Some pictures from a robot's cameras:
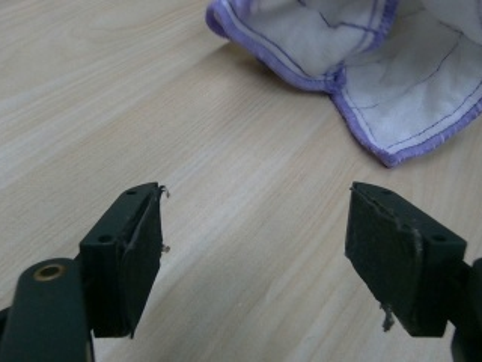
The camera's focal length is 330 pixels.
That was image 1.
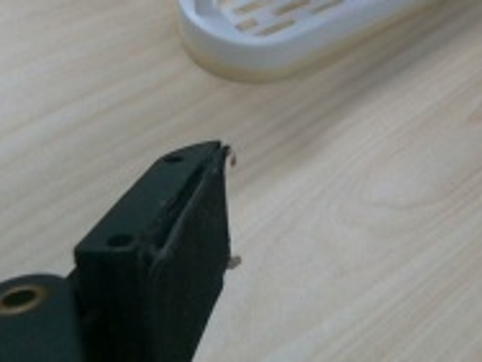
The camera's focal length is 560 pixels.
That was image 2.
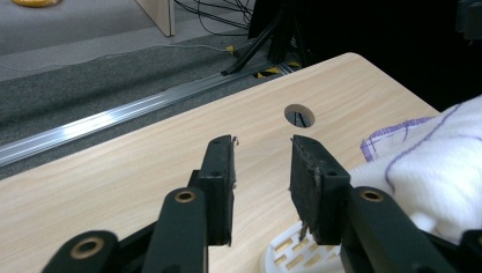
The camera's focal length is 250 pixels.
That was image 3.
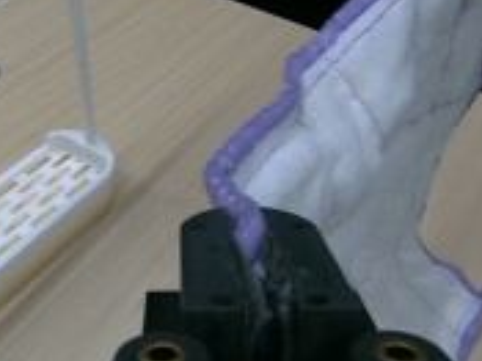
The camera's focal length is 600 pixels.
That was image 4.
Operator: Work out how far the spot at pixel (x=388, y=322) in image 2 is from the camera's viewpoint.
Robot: Estimated at 19.6 centimetres.
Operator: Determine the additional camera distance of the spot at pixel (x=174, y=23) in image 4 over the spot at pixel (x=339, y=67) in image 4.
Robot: 41.4 centimetres more distance.
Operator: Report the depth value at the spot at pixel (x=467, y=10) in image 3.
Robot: That's 18.2 centimetres.
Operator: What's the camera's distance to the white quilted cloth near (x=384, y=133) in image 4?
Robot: 17.0 centimetres from the camera.
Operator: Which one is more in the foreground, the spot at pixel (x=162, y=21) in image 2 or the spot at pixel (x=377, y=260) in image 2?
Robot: It's the spot at pixel (x=377, y=260) in image 2.
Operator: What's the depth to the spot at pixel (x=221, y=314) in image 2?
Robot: I'd say 19.8 centimetres.
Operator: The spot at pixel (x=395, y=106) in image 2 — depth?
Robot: About 24.8 centimetres from the camera.
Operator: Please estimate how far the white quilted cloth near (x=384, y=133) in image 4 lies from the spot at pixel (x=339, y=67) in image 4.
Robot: It's about 2.3 centimetres.
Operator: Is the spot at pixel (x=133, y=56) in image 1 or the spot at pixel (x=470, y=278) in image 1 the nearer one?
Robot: The spot at pixel (x=470, y=278) in image 1 is closer.
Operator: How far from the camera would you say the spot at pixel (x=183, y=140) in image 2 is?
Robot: About 23.6 centimetres from the camera.
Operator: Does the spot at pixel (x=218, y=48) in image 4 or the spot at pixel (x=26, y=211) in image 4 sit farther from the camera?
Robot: Looks like the spot at pixel (x=218, y=48) in image 4.
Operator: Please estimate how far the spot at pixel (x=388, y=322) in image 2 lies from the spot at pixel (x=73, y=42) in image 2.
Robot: That's roughly 18.1 centimetres.
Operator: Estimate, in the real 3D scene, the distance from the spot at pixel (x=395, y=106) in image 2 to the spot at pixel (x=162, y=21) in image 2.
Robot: approx 11.7 centimetres
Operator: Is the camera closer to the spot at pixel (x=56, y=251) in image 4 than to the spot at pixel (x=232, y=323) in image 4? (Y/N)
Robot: N
